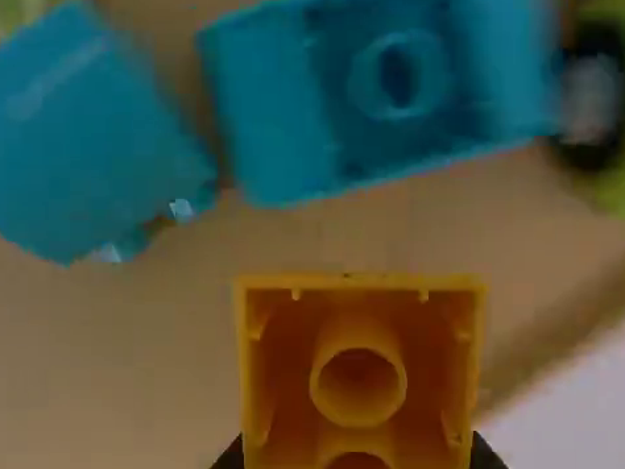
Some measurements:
Input: How much distance lies between the spot at (272,1) and the spot at (325,57), point to point? Use centimetres.
Output: About 1.1 centimetres
Input: How far is the spot at (538,316) from the spot at (32,373)? Use centimetres.
Output: About 11.7 centimetres
Input: does the camera sit more than 20 centimetres from the spot at (571,49)
Output: No
Input: Say the depth of the spot at (272,1). Use centimetres.
Output: About 8.4 centimetres
Input: Along the viewing direction, how far away is the spot at (325,57)? Use centimetres.
Output: About 8.5 centimetres
Input: Tell me the distance from the camera to the spot at (538,316). Use centimetres.
Output: About 11.9 centimetres
Input: Estimate the true distance between the spot at (480,225) and the spot at (571,49). Use centimetres.
Output: About 4.0 centimetres
Input: At what distance from the camera does the spot at (480,225) appear? Use centimetres.
Output: About 11.4 centimetres
